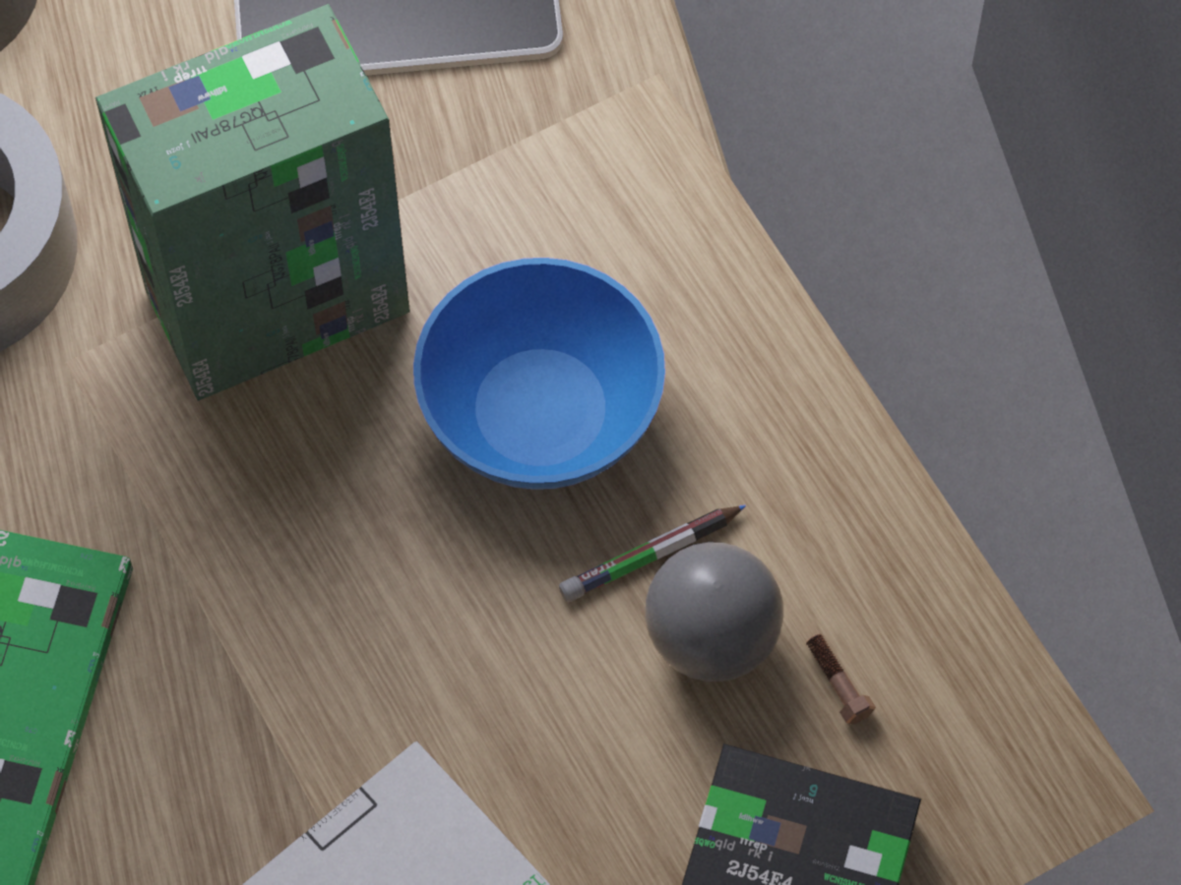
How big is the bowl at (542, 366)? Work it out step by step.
Physical span ≈ 10.6 cm
Opposite edges: (453, 456), (624, 286)
Span in the image = √((624 − 453)² + (456 − 286)²) = 241 px
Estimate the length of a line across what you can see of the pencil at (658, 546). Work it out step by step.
Physical span ≈ 8.7 cm
Opposite edges: (561, 594), (743, 505)
Span in the image = √((743 − 561)² + (594 − 505)²) = 203 px
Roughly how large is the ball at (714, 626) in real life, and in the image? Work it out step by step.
Physical span ≈ 5.6 cm
Opposite edges: (714, 543), (714, 680)
Span in the image = 680 − 543 = 137 px
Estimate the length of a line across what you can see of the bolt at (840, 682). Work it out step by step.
Physical span ≈ 4.2 cm
Opposite edges: (812, 636), (863, 719)
Span in the image = √((863 − 812)² + (719 − 636)²) = 97 px
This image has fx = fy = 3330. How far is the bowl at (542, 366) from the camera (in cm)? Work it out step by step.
Distance = focal length × physical span / span in the image = 3330 × 10.6 / 241 = 146.5 cm
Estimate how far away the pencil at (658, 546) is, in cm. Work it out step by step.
Distance = focal length × physical span / span in the image = 3330 × 8.7 / 203 = 142.7 cm
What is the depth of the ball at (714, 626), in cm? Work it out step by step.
Distance = focal length × physical span / span in the image = 3330 × 5.6 / 137 = 136.1 cm
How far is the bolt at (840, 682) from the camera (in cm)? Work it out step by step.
Distance = focal length × physical span / span in the image = 3330 × 4.2 / 97 = 144.2 cm
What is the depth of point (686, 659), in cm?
134.2
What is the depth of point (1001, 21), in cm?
232.7
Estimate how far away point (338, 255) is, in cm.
137.8
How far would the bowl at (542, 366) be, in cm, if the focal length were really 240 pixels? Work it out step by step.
Distance = focal length × physical span / span in the image = 240 × 10.6 / 241 = 10.6 cm
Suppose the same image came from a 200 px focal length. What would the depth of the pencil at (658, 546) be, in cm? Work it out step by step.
Distance = focal length × physical span / span in the image = 200 × 8.7 / 203 = 8.6 cm
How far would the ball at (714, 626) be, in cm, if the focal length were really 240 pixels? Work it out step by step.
Distance = focal length × physical span / span in the image = 240 × 5.6 / 137 = 9.8 cm
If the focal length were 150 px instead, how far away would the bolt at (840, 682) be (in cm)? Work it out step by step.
Distance = focal length × physical span / span in the image = 150 × 4.2 / 97 = 6.5 cm
